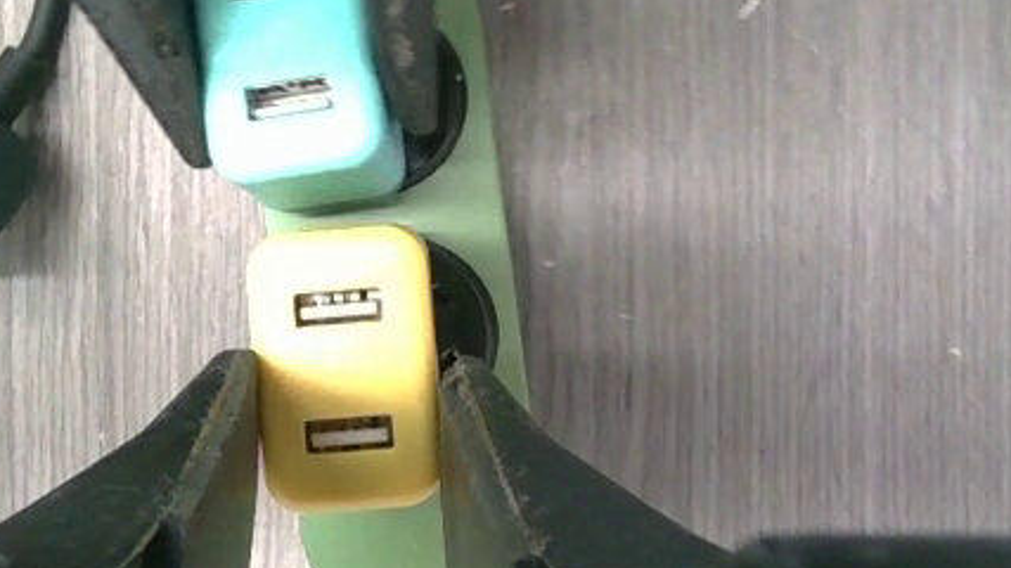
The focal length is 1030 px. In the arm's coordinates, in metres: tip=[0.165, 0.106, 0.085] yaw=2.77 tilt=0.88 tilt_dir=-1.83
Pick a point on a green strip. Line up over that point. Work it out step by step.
Green strip: pixel (375, 547)
Going straight down, the gripper lands at: (345, 378)
Error right in the picture: about 0.000 m
Error up in the picture: about -0.036 m
Picture right, in the arm's axes = (cos(yaw), sin(yaw)) = (cos(2.77), sin(2.77)) = (-0.932, 0.363)
Picture up, in the arm's axes = (-sin(yaw), cos(yaw)) = (-0.363, -0.932)
Move = error right * picture right + error up * picture up = 0.000 * (-0.932, 0.363) + (-0.036) * (-0.363, -0.932) = (0.013, 0.034) m
Goal = tip + move = (0.165, 0.106) + (0.013, 0.034) = (0.178, 0.140) m
Distance to move = sqrt(0.013^2 + 0.034^2) = 0.036 m
Lined up to begin with (within 0.02 m)? 0.036 >= 0.02, so no
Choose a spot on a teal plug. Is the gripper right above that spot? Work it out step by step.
Teal plug: pixel (299, 121)
Going straight down, the gripper lands at: (345, 378)
Error right in the picture: about -0.006 m
Error up in the picture: about 0.036 m
Picture right, in the arm's axes = (cos(yaw), sin(yaw)) = (cos(2.77), sin(2.77)) = (-0.932, 0.363)
Picture up, in the arm's axes = (-sin(yaw), cos(yaw)) = (-0.363, -0.932)
Move = error right * picture right + error up * picture up = -0.006 * (-0.932, 0.363) + 0.036 * (-0.363, -0.932) = (-0.007, -0.036) m
Goal = tip + move = (0.165, 0.106) + (-0.007, -0.036) = (0.158, 0.070) m
Distance to move = sqrt((-0.007)^2 + (-0.036)^2) = 0.037 m
Lined up (within 0.02 m)? 0.037 >= 0.02, so no
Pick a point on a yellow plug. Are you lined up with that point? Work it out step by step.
Yellow plug: pixel (339, 289)
Going straight down, the gripper lands at: (345, 378)
Error right in the picture: about 0.000 m
Error up in the picture: about 0.013 m
Picture right, in the arm's axes = (cos(yaw), sin(yaw)) = (cos(2.77), sin(2.77)) = (-0.932, 0.363)
Picture up, in the arm's axes = (-sin(yaw), cos(yaw)) = (-0.363, -0.932)
Move = error right * picture right + error up * picture up = 0.000 * (-0.932, 0.363) + 0.013 * (-0.363, -0.932) = (-0.005, -0.012) m
Goal = tip + move = (0.165, 0.106) + (-0.005, -0.012) = (0.160, 0.094) m
Distance to move = sqrt((-0.005)^2 + (-0.012)^2) = 0.013 m
Lined up (within 0.02 m)? 0.013 < 0.02, so yes
